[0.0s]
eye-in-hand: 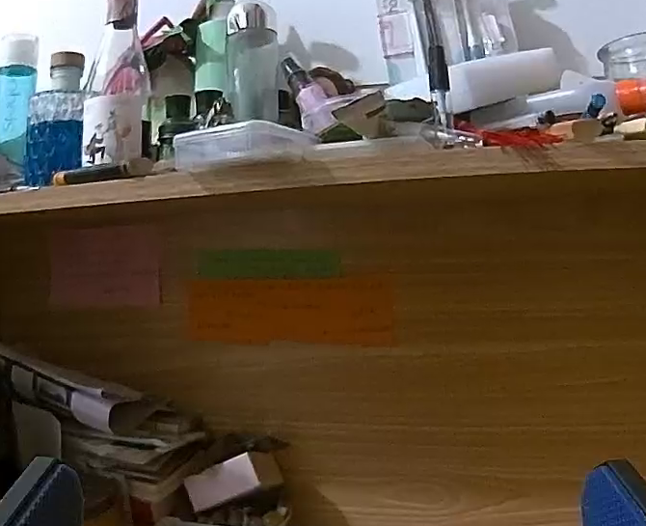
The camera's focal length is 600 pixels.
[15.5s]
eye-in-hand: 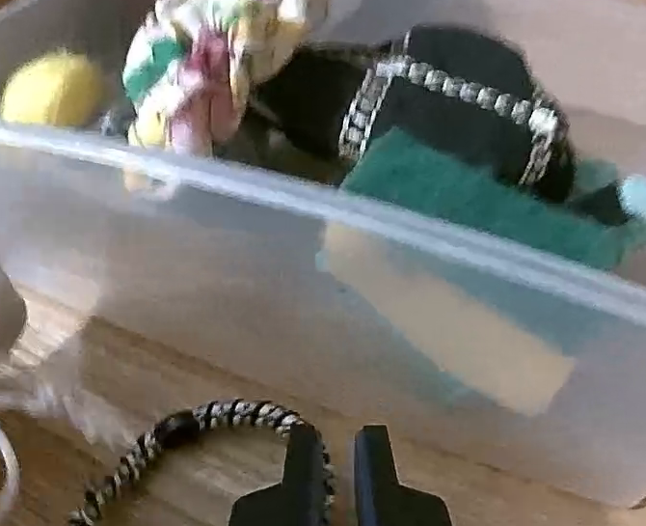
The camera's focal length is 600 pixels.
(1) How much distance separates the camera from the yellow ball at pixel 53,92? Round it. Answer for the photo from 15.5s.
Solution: Looks like 0.18 meters.
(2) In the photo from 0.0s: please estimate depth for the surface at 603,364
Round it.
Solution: Roughly 0.49 meters from the viewpoint.
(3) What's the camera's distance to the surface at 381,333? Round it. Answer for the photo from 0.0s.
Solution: The surface at 381,333 sits about 0.54 meters away.
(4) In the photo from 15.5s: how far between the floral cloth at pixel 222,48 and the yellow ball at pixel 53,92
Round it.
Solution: Roughly 0.07 meters.
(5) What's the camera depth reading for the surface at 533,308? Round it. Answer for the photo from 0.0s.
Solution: Maybe 0.50 meters.
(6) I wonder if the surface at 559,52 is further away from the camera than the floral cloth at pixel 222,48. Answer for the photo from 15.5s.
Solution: Yep
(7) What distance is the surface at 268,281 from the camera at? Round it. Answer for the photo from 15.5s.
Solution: That's 0.12 meters.
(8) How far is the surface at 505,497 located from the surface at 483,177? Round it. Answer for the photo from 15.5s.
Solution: Best guess: 0.08 meters.
